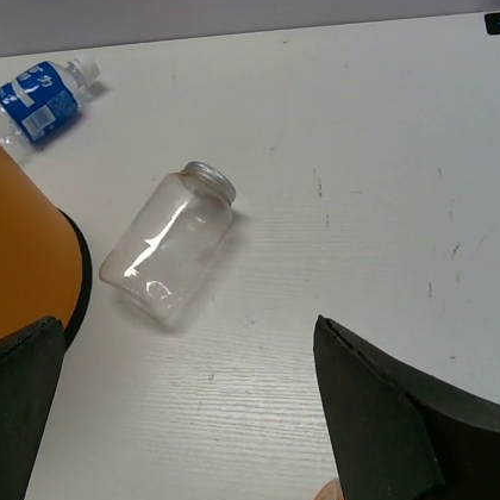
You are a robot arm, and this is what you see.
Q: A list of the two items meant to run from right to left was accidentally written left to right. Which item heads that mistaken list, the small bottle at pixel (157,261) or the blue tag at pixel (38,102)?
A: The blue tag.
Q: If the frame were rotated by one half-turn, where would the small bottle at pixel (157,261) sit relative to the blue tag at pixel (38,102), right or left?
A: Left.
